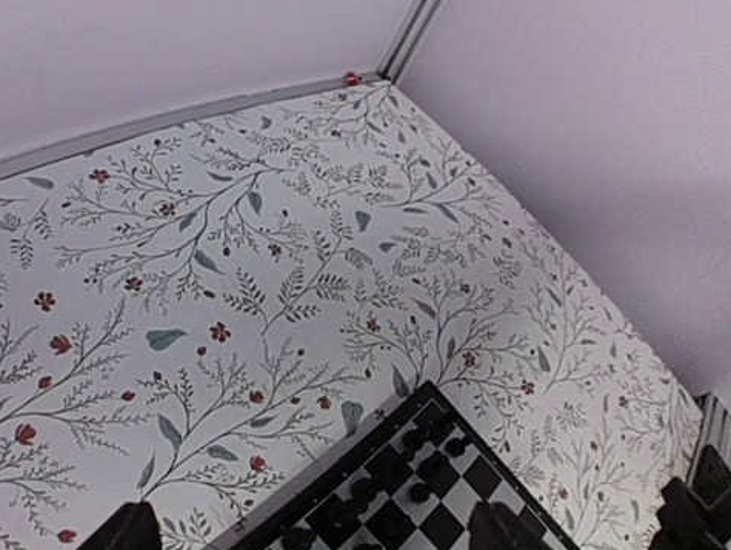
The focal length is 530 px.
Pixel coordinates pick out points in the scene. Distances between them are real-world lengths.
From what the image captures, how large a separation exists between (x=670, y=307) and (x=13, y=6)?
0.86 metres

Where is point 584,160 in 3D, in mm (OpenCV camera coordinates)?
(315, -160, 698)

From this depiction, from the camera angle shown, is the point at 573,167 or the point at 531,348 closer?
the point at 531,348

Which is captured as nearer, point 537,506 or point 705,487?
point 537,506

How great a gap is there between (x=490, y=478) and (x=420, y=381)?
0.351 feet

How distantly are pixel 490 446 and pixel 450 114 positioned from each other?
21.38 inches

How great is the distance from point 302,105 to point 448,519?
0.51 m

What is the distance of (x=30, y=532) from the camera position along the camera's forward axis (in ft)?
0.83

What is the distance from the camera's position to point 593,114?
66.3 cm

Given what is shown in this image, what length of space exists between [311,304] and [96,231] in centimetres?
19.9

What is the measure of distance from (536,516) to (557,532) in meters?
0.03

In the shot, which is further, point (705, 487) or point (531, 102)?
point (531, 102)

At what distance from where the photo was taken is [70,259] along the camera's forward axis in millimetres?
377

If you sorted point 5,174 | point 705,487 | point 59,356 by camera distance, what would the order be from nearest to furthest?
point 59,356 → point 5,174 → point 705,487

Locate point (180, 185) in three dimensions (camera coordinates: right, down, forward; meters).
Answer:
(-0.176, -0.086, 0.475)

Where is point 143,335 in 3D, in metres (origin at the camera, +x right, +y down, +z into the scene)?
(-0.167, 0.046, 0.372)

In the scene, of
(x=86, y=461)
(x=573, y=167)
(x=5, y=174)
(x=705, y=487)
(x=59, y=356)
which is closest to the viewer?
(x=86, y=461)

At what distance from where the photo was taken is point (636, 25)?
57.2 cm

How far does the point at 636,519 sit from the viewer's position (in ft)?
1.56

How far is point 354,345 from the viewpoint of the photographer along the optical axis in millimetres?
455

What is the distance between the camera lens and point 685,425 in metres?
0.61

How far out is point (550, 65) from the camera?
26.48 inches

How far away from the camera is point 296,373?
41.3 cm
